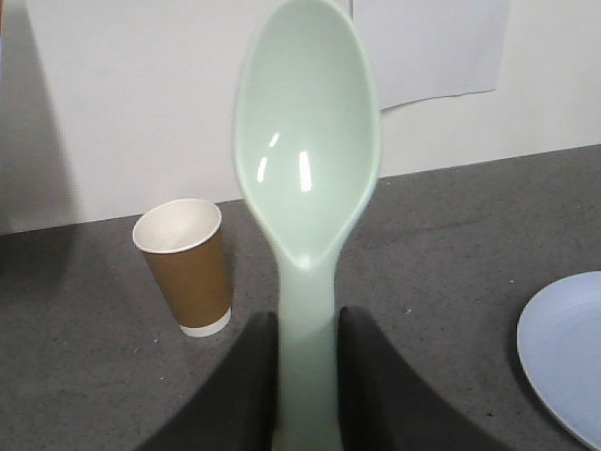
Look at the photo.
<question>Distance, the surface at (111, 411) to the mint-green spoon near (307, 169)?
A) 123.7 cm B) 47.2 cm C) 76.4 cm D) 29.1 cm</question>
<answer>B)</answer>
<question>How far does the camera sit from the mint-green spoon near (307, 169)?
A) 25.7 cm B) 6.4 cm C) 12.8 cm D) 3.2 cm</question>
<answer>C)</answer>
<question>Which is closer to where the photo was taken from, the surface at (60, 165) or the cup near (187, 268)?
A) the surface at (60, 165) B) the cup near (187, 268)</question>
<answer>B)</answer>
<question>From the camera, how far is the surface at (532, 203)?
A) 399.6 cm B) 126.0 cm C) 224.4 cm D) 70.7 cm</question>
<answer>D)</answer>
<question>Is it the surface at (467, 48) or the surface at (124, 398) that's farther from the camera?
A) the surface at (467, 48) B) the surface at (124, 398)</question>
<answer>A)</answer>
